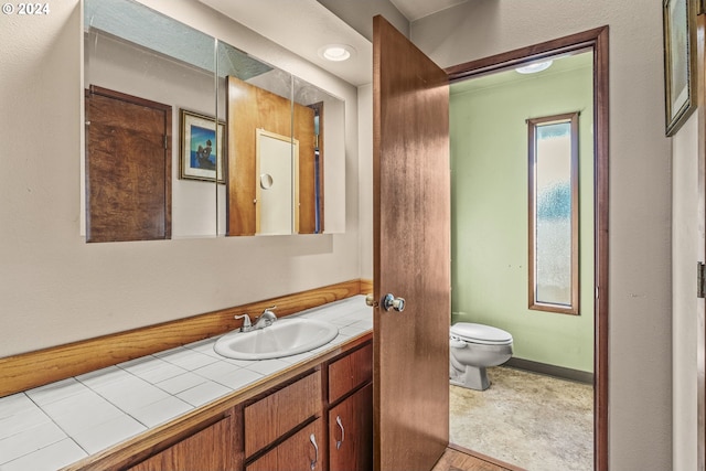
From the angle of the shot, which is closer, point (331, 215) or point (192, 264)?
point (192, 264)

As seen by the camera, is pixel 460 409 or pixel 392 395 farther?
pixel 460 409

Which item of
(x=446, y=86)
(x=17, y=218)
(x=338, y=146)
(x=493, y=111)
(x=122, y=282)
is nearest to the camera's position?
(x=17, y=218)

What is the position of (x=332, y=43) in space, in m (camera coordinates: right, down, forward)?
(-0.10, -0.94, 1.77)

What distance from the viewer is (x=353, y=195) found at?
236cm

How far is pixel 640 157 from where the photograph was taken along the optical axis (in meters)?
1.41

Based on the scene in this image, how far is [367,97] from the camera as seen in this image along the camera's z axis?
91.7 inches

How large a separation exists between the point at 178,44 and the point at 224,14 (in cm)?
29

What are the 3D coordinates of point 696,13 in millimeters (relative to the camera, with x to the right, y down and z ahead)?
(717, -462, 750)

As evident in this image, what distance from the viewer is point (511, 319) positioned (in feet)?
9.68

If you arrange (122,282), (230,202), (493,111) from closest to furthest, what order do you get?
(122,282), (230,202), (493,111)

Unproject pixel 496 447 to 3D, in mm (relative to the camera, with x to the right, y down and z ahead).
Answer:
(791, 1164, 1978)

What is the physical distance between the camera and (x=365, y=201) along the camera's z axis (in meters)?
2.36

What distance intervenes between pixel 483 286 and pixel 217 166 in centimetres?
239

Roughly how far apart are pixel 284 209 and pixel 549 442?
6.46 ft

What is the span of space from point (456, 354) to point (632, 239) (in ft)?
4.99

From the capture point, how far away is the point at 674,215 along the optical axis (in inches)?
51.0

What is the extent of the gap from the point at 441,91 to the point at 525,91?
1.42m

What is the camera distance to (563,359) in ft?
9.10

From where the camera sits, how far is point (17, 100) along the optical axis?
1.04 m

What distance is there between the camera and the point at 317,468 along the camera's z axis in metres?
1.31

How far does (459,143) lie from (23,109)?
281 centimetres

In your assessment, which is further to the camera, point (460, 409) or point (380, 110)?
point (460, 409)
